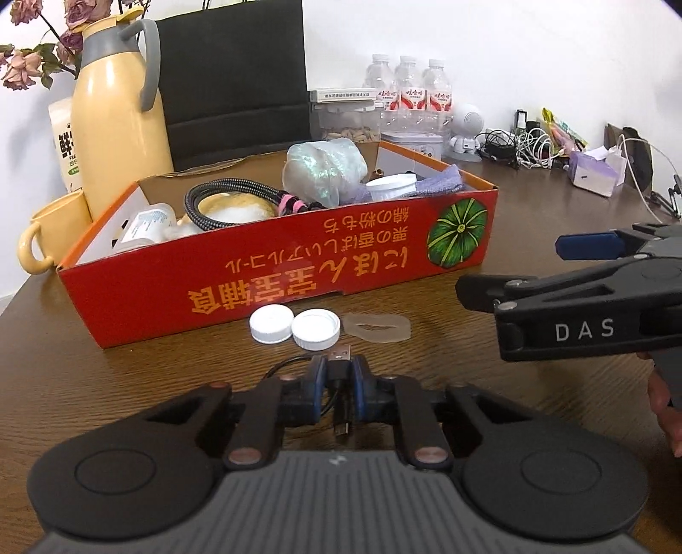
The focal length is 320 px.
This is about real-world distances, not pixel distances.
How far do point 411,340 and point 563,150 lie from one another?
0.782 m

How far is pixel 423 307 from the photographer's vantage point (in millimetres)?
218

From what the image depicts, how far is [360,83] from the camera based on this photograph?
555 millimetres

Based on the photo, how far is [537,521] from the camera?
0.034 metres

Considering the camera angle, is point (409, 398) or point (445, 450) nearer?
point (445, 450)

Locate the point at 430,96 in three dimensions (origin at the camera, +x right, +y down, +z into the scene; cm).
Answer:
(18.6, -38.5, 55.1)

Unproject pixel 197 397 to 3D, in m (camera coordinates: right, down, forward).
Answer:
(-0.042, 0.033, 0.083)

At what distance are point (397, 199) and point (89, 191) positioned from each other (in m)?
0.389

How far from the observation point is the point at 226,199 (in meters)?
0.257

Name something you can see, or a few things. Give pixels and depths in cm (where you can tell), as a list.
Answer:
- black USB cable (340, 370)
- red box (273, 260): 19.2 cm
- table (522, 241): 30.2 cm

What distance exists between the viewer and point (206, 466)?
5.3 cm

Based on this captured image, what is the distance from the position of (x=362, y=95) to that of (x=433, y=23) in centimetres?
33.2

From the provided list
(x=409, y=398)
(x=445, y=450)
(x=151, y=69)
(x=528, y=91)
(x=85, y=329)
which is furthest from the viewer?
(x=528, y=91)

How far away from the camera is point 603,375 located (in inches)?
5.89

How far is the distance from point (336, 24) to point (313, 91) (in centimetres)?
22.1

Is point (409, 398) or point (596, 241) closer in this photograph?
point (409, 398)

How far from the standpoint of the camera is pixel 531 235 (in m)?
0.313

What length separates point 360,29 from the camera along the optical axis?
1.592 ft
